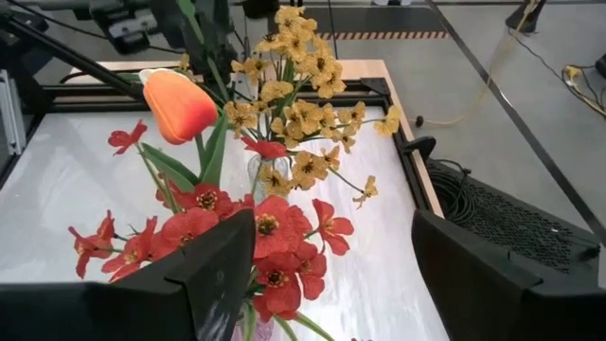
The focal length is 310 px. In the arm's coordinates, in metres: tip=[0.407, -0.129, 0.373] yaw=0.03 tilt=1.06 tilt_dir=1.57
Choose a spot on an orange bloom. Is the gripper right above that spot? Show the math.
Orange bloom: at (181, 105)
Where the gripper would land: below the picture
Gap right in the picture ~ -0.083 m
Gap up in the picture ~ 0.084 m
Picture right, in the arm's axes = (cos(yaw), sin(yaw)) = (cos(0.03), sin(0.03)) = (1.000, 0.030)
Picture up, in the arm's axes = (-sin(yaw), cos(yaw)) = (-0.030, 1.000)
Move = gap right * picture right + gap up * picture up = -0.083 * (1.000, 0.030) + 0.084 * (-0.030, 1.000) = (-0.086, 0.082) m
Goal = tip + move = (0.407, -0.129) + (-0.086, 0.082) = (0.321, -0.047) m
Distance to move = sqrt((-0.086)**2 + 0.082**2) = 0.119 m
Lined up (within 0.02 m)? 0.119 >= 0.02, so no
